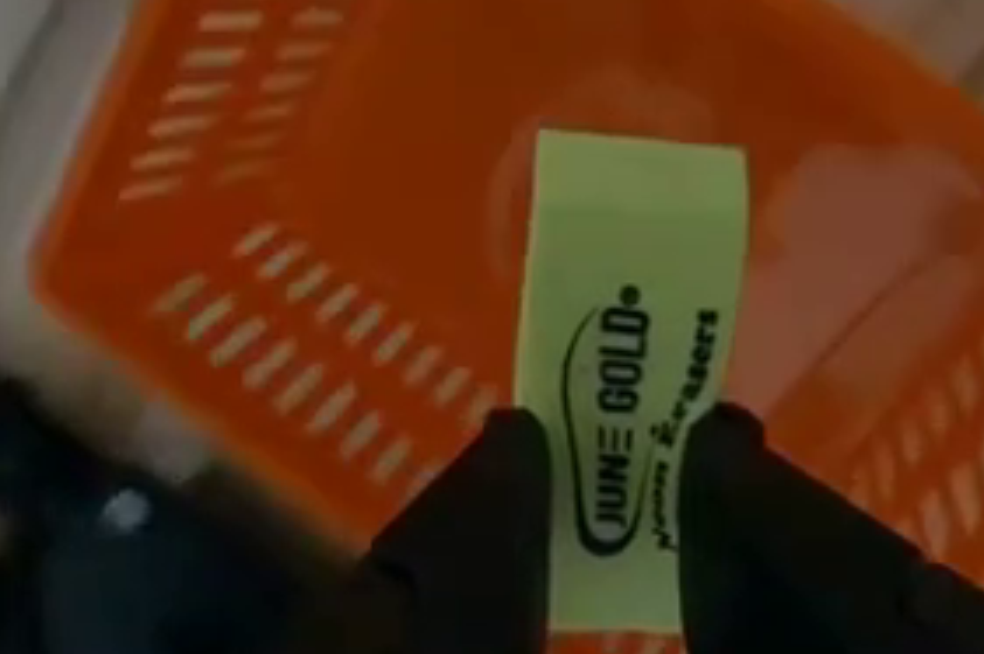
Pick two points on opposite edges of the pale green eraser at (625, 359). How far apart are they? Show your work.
True span ≈ 4.8 cm
Opposite edges: (600, 635), (646, 137)
Span in pixels = √((646 − 600)² + (635 − 137)²) = 500 px
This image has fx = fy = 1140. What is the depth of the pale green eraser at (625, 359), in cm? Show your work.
Depth = focal length × true span / span in pixels = 1140 × 4.8 / 500 = 10.9 cm
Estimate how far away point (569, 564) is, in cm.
10.7
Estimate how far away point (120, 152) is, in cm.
17.9
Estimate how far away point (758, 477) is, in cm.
8.8
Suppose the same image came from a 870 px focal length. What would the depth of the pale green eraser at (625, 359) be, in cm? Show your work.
Depth = focal length × true span / span in pixels = 870 × 4.8 / 500 = 8.4 cm
